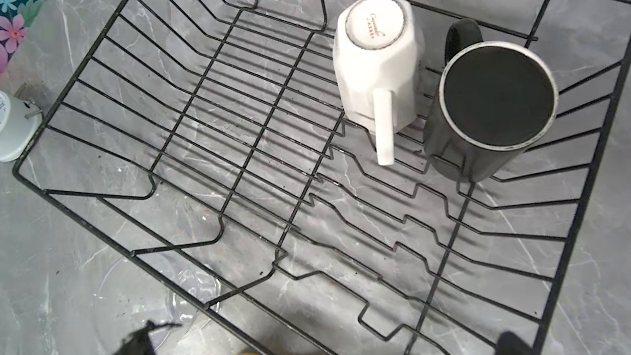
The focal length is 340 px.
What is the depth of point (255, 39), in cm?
45.4
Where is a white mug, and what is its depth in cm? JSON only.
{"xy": [378, 45], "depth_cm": 25.3}
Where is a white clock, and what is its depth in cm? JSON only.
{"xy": [2, 119], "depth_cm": 46.1}
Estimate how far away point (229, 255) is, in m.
0.378
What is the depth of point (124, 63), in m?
0.496
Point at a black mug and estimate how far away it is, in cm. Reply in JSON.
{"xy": [496, 100], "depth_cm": 23.9}
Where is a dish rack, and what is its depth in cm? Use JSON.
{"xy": [344, 230], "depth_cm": 35.7}
